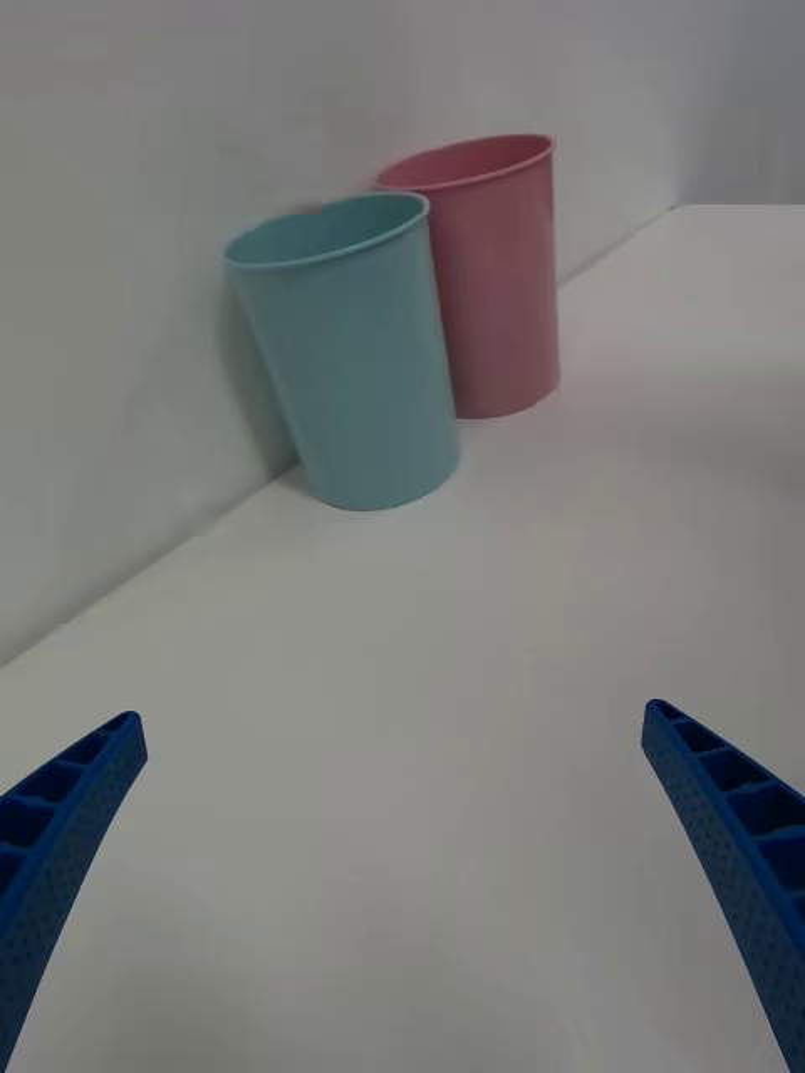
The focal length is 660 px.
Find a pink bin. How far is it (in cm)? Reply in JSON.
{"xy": [487, 277], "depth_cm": 57.7}
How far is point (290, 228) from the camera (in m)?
0.563
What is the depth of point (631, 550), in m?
0.486
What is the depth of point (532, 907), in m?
0.318
